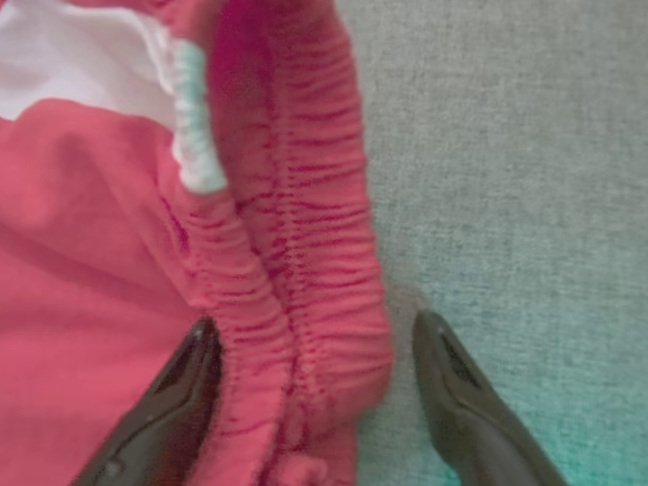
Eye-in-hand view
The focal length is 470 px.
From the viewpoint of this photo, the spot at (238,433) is 8.4 centimeters away.
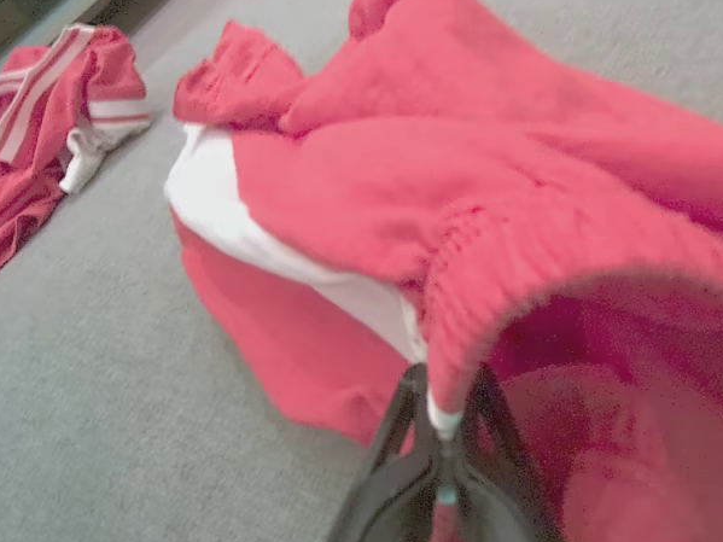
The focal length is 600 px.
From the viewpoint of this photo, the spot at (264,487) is 17.7 centimeters away.
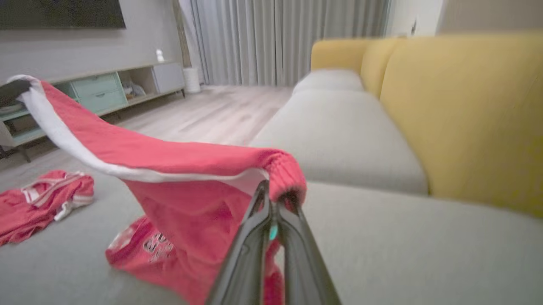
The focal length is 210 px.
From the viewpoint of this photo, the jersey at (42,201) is 40.2 centimeters away.
